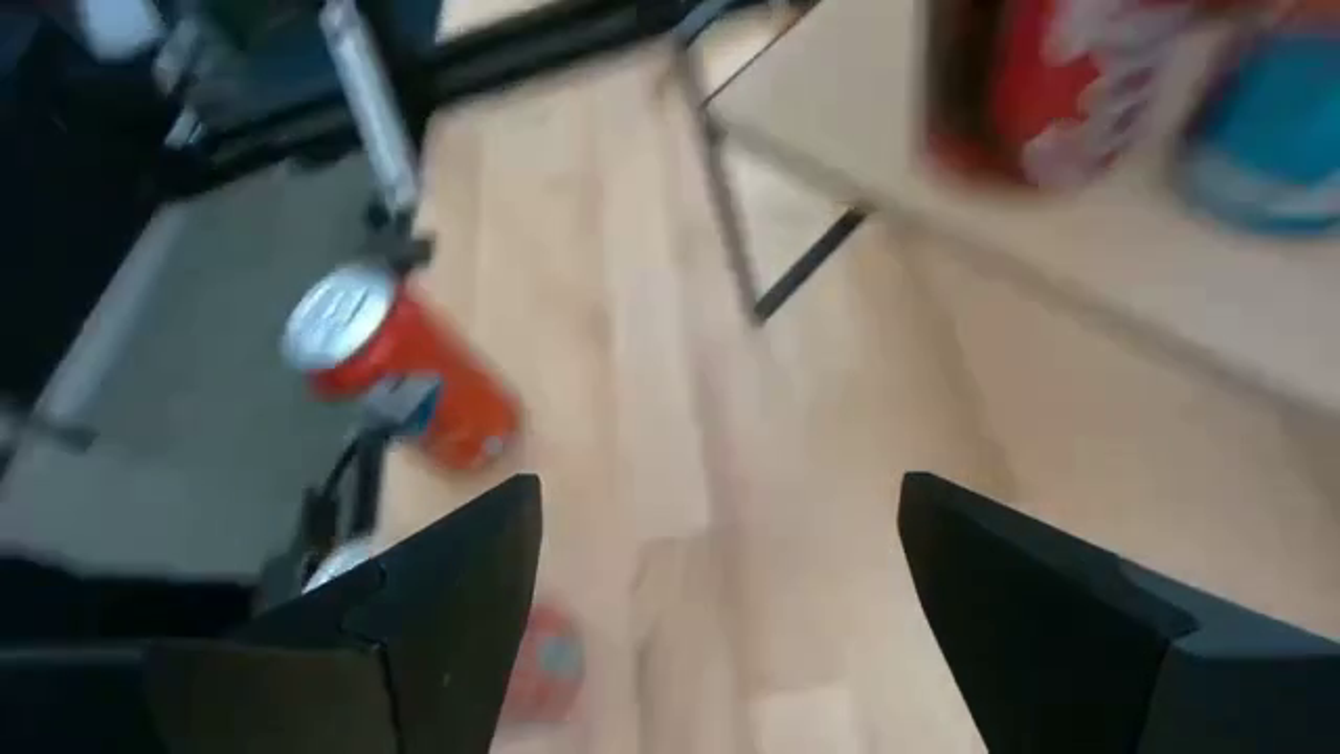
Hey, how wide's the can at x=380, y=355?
I'd say 5.5 centimeters.

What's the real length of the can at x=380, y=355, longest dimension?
12.4 centimeters end to end.

